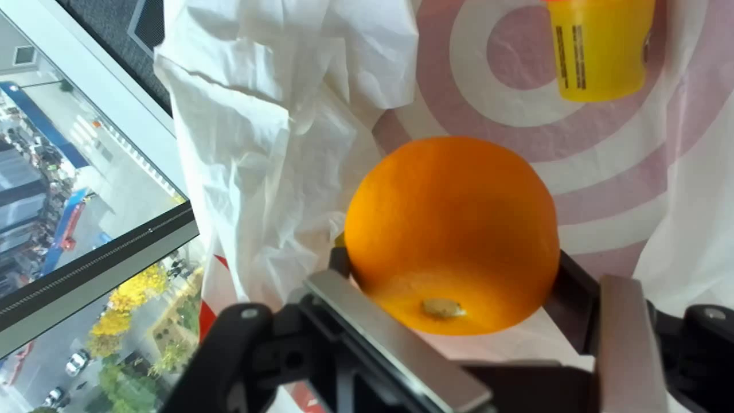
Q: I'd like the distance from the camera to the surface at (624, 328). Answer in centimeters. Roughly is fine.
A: 10 cm
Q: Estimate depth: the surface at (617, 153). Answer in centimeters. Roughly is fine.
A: 24 cm
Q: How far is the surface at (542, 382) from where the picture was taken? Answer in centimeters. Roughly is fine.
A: 9 cm
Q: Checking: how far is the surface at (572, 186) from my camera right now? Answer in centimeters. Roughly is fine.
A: 26 cm
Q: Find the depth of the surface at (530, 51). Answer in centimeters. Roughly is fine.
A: 23 cm
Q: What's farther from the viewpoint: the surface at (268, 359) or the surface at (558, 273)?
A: the surface at (558, 273)
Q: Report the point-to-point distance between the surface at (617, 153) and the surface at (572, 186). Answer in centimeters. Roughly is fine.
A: 3 cm
